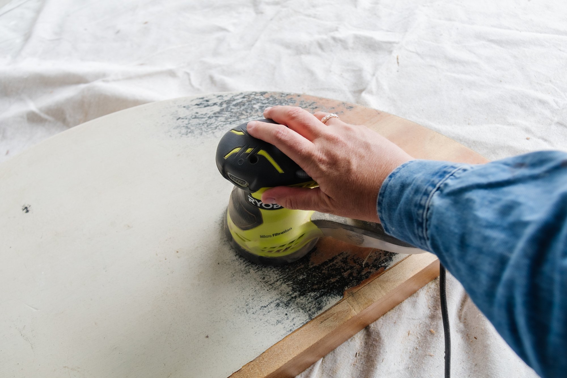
Prompt: Estimate how far the ryobi sander at (275, 219) lies from the shirt cuff at (412, 198) in the physical scene.
Response: 22 cm.

Prompt: What's the camera's distance to the shirt cuff at (412, 198)?
Response: 44 cm.

Prompt: what's the real distance point (174, 256) to point (246, 147)
Response: 21 cm.

